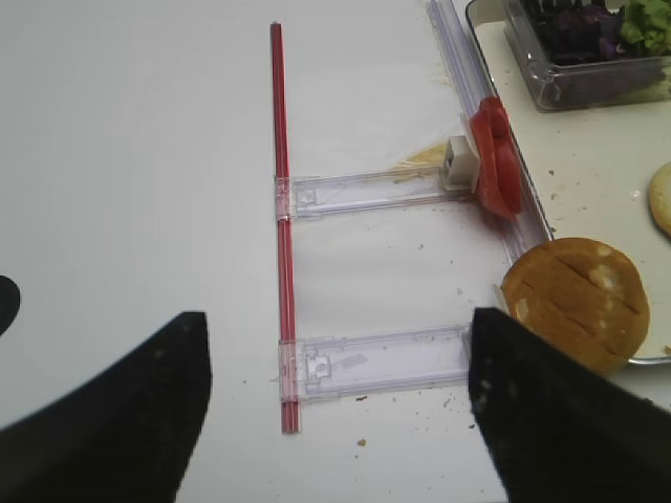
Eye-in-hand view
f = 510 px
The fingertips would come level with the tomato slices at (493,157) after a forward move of 23.8 cm.
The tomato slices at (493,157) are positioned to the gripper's right.
